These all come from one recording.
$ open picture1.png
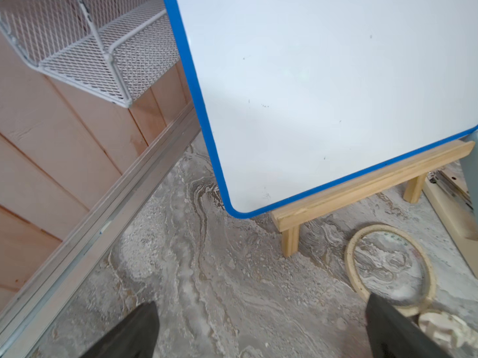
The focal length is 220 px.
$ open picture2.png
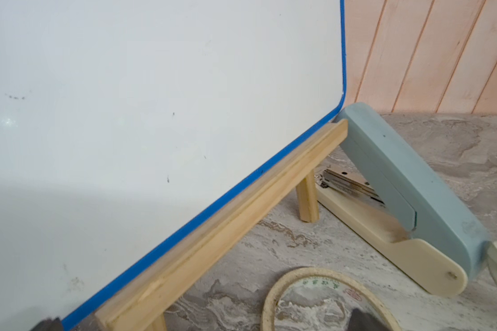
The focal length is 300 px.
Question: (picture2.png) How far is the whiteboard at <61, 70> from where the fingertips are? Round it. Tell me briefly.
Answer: Roughly 4 inches.

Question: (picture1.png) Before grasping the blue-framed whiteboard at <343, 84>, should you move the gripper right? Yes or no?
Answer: Yes

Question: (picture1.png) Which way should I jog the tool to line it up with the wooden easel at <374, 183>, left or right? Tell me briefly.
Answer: Right.

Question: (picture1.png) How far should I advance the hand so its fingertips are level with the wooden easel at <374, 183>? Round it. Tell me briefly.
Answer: Approximately 5 inches.

